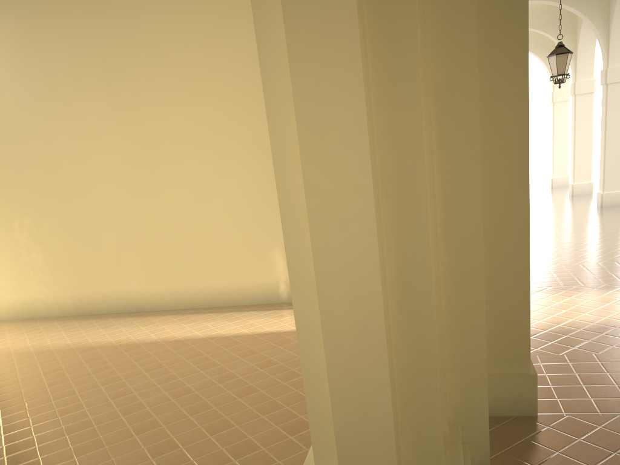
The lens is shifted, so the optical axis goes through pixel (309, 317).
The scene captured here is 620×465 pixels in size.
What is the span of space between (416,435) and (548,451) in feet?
5.45

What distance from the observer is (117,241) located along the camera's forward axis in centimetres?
1048

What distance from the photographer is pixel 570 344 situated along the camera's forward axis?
6449 millimetres

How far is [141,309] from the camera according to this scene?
35.5 ft

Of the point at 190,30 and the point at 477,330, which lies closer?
the point at 477,330

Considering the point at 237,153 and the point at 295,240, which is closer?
the point at 295,240

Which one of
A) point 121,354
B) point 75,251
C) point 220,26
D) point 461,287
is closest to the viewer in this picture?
point 461,287

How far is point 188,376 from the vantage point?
7003 mm

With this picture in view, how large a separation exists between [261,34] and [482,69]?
7.12ft

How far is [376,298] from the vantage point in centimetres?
280

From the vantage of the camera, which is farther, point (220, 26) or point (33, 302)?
point (33, 302)

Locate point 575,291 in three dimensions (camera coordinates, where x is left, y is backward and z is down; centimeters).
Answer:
(-425, -849, -41)

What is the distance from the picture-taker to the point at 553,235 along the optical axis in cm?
1308

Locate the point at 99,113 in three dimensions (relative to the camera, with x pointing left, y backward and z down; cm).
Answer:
(387, -975, -374)

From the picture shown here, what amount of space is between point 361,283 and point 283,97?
44.4 inches

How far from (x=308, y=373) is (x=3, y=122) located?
9910mm

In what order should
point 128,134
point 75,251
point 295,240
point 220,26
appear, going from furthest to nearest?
point 75,251 → point 128,134 → point 220,26 → point 295,240

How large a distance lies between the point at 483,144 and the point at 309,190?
2342mm

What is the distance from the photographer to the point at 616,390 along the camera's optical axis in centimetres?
522

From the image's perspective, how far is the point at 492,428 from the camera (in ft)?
15.8

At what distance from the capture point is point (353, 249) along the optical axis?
9.02 feet

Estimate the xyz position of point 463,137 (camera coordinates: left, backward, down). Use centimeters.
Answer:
(-101, -349, -118)

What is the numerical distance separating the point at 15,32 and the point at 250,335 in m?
7.11
